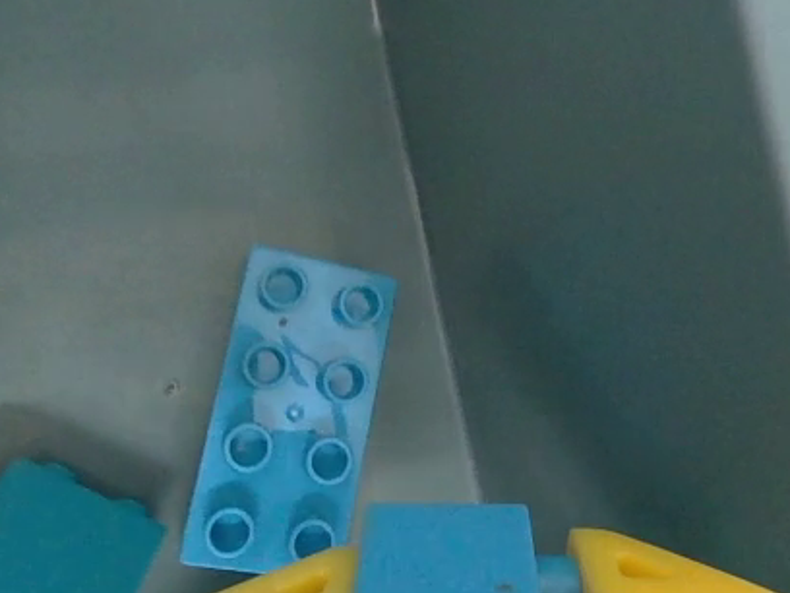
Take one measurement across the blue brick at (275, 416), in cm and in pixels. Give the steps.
Physical size ≈ 3.1 cm
Edge pixels: (215, 403), (366, 436)
Size in the image = √((366 - 215)² + (436 - 403)²) = 155 px
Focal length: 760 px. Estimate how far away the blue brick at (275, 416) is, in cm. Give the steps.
Depth = focal length · physical size / size in the image = 760 · 3.1 / 155 = 15.2 cm
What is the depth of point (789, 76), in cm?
8.4
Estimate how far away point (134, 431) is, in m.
0.159
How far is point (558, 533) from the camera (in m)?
0.147
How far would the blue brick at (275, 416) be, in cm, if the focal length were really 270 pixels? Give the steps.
Depth = focal length · physical size / size in the image = 270 · 3.1 / 155 = 5.4 cm
